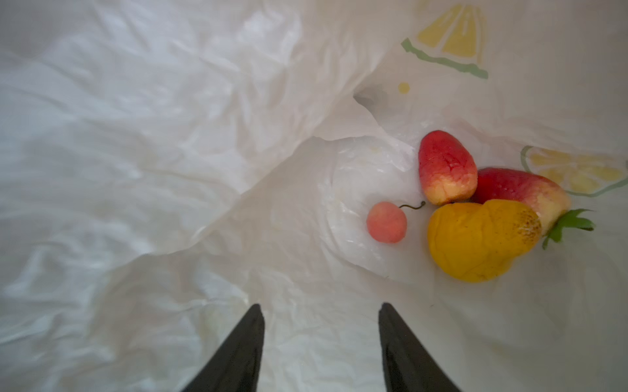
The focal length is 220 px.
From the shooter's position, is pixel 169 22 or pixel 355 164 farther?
pixel 355 164

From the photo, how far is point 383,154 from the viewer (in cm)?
27.0

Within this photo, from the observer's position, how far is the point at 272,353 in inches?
8.11

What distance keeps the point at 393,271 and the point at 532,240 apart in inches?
4.29

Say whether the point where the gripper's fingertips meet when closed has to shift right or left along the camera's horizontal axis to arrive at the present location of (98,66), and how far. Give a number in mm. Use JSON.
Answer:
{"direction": "left", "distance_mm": 63}

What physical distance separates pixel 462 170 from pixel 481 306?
0.383 ft

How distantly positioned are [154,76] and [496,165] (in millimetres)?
287

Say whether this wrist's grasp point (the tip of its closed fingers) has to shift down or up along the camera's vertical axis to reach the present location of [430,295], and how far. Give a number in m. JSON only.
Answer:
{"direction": "down", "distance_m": 0.042}

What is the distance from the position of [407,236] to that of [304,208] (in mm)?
116

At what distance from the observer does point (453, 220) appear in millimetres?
189

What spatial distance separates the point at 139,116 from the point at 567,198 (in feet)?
0.960

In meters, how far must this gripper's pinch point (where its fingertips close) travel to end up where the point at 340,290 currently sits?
0.133

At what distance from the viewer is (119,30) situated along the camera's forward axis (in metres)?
0.061

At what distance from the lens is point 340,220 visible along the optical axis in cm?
24.6

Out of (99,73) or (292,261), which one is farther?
(292,261)

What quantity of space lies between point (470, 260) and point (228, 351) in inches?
7.25

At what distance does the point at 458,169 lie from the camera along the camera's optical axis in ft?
0.667

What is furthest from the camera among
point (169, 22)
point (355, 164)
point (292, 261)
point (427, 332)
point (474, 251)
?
point (355, 164)

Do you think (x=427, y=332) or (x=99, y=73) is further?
(x=427, y=332)

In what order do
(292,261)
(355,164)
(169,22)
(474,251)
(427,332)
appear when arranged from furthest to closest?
(355,164), (292,261), (427,332), (474,251), (169,22)

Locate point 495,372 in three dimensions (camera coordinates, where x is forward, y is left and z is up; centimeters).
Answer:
(18.0, -14.3, -14.0)

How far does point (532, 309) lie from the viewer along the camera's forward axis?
0.631ft

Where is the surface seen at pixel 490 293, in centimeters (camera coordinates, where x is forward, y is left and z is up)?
(20.1, -15.5, -8.8)

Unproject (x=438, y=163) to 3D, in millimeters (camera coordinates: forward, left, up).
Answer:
(215, -115, 25)

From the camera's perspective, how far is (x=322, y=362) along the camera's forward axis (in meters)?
0.198

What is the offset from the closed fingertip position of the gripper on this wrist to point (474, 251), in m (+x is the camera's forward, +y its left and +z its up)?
(0.078, -0.122, 0.006)

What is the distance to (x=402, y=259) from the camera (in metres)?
0.223
